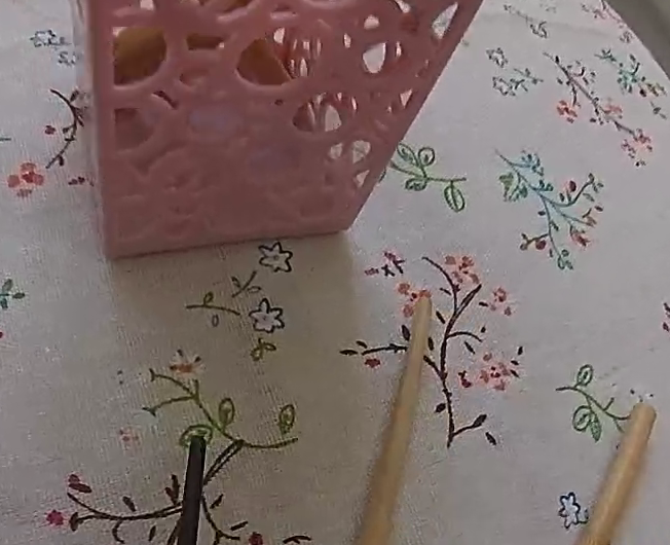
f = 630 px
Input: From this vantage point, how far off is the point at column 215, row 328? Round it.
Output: 15 cm
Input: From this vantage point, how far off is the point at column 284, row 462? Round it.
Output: 14 cm
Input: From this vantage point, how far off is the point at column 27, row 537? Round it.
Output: 11 cm
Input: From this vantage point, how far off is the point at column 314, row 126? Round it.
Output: 13 cm
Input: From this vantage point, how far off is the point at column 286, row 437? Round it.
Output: 14 cm
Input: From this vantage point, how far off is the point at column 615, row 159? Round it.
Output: 24 cm
